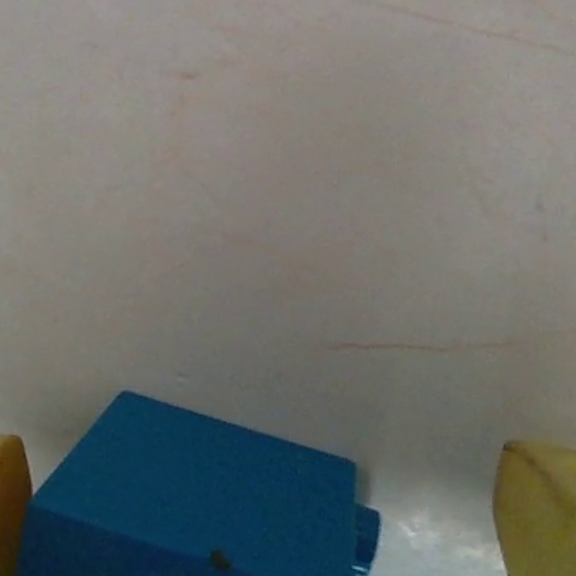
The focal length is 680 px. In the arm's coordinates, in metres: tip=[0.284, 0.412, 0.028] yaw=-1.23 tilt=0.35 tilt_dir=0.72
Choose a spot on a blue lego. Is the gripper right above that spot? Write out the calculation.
Blue lego: pixel (184, 526)
Where the gripper would land: (266, 472)
Gap right in the image ≈ -0.008 m
Gap up in the image ≈ 0.001 m
Image right, in the arm's axes = (cos(yaw), sin(yaw)) = (cos(-1.23), sin(-1.23)) = (0.334, -0.942)
Image up, in the arm's axes = (-sin(yaw), cos(yaw)) = (0.942, 0.334)
Move = gap right × image right + gap up × image up = -0.008 × (0.334, -0.942) + 0.001 × (0.942, 0.334) = (-0.002, 0.008) m
New position = tip + move = (0.284, 0.412) + (-0.002, 0.008) = (0.282, 0.420) m
Length of the move = √((-0.002)² + 0.008²) = 0.008 m
Lined up (within 0.02 m)? 0.008 < 0.02, so yes
